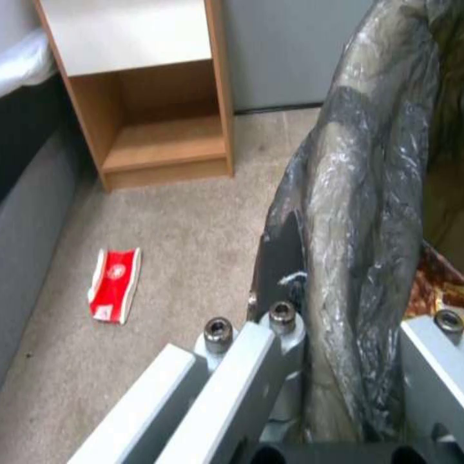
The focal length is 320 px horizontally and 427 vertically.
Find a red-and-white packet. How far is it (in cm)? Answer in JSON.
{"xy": [116, 272], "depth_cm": 74.1}
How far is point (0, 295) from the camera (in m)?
0.608
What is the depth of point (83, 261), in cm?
79.2
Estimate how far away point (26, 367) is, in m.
0.627
